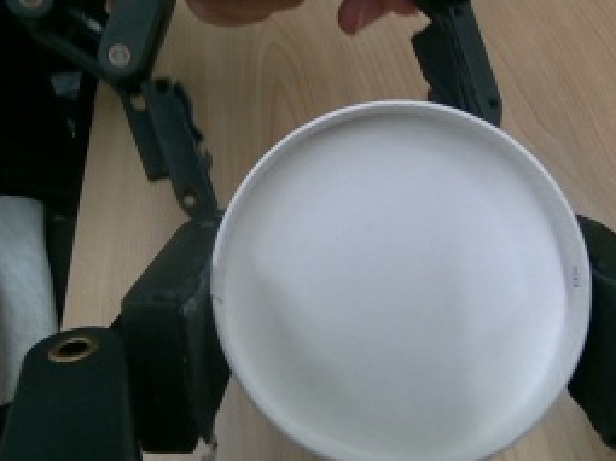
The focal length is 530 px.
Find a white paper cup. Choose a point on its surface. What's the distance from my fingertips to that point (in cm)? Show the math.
Where the fingertips would meet: at (385, 250), depth ≈ 11.2 cm
White paper cup: at (399, 281), depth ≈ 7.8 cm
Ahead = object depth − fingertip depth = 7.8 − 11.2 = -3.4 cm
Right of the fingertips ≈ -0.1 cm
Down from the fingertips ≈ 0.3 cm
Straight-line distance = √(ahead² + right² + down²) = √((-3.4)² + (-0.1)² + 0.3²) = 3.4 cm
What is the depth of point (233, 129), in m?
0.306
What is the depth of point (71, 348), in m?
0.069
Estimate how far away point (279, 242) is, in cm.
7.9
